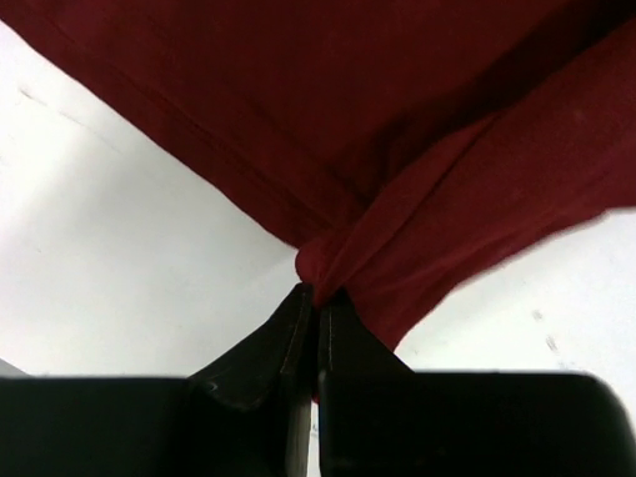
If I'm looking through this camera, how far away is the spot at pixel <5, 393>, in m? 0.03 m
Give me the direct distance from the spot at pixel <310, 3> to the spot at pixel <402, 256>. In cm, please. 9 cm
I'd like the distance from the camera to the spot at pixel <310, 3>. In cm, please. 15 cm
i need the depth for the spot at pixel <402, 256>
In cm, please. 16 cm
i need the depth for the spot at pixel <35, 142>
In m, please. 0.20 m
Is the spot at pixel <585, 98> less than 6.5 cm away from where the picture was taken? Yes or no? No
